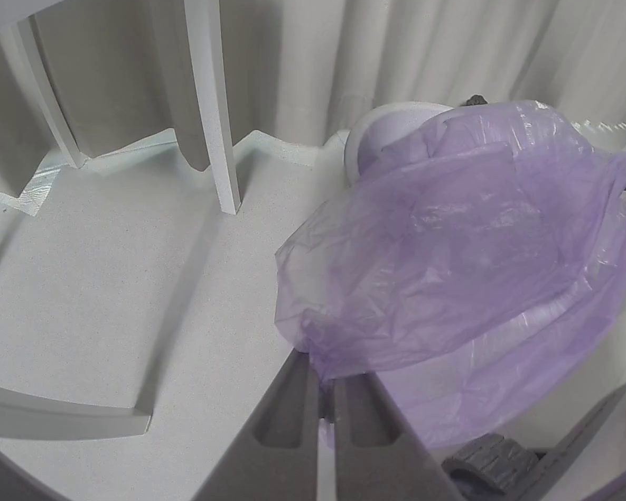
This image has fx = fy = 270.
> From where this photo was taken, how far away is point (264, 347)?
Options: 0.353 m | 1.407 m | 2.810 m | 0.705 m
0.353 m
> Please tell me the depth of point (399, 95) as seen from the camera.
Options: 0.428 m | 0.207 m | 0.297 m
0.428 m
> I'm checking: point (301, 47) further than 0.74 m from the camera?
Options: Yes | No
No
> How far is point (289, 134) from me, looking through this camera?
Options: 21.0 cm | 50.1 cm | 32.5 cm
50.1 cm
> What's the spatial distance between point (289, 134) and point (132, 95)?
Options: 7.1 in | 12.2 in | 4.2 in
12.2 in
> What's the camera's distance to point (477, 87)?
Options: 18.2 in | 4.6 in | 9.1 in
18.2 in
